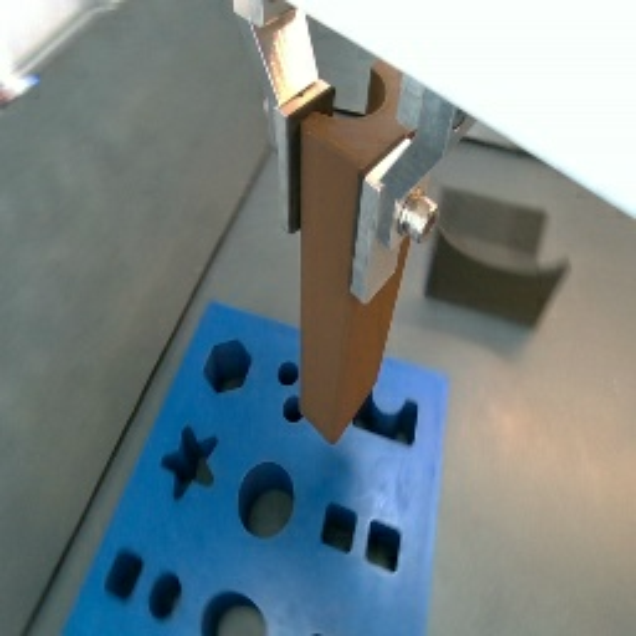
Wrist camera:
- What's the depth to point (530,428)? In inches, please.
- ~14.3 inches.
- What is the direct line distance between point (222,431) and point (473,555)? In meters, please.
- ~0.219 meters.
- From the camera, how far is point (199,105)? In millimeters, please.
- ~478 millimeters.
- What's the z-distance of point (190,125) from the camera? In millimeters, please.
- ~464 millimeters.
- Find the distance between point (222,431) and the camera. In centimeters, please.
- ~31.8 centimeters.
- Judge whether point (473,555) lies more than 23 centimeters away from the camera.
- Yes.
